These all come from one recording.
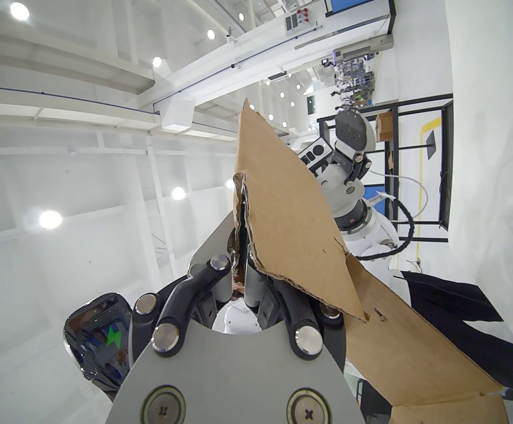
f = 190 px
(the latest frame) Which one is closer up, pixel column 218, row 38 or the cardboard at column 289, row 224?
The nearer one is the cardboard at column 289, row 224.

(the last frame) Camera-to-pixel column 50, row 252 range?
Looks like 2.30m.

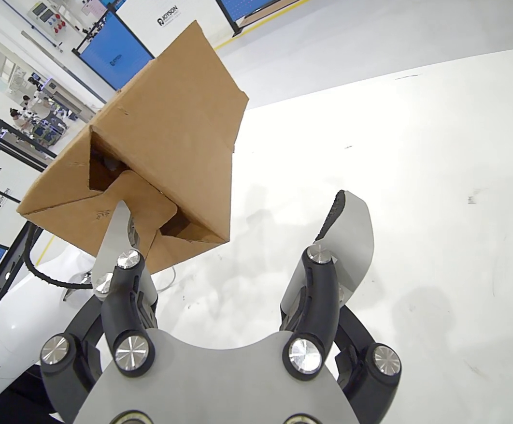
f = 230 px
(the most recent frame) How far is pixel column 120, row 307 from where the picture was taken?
Looks like 0.07m.

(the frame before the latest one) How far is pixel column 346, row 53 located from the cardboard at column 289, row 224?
Roughly 4.32m in a straight line.

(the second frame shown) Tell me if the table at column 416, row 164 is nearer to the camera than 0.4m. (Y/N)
Y

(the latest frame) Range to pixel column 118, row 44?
Somewhere near 2.67m.

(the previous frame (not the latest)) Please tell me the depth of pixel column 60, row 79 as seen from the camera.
Roughly 2.34m.

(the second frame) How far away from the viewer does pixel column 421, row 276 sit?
It's about 0.25m away.

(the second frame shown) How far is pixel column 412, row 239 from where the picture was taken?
That's 0.26m.

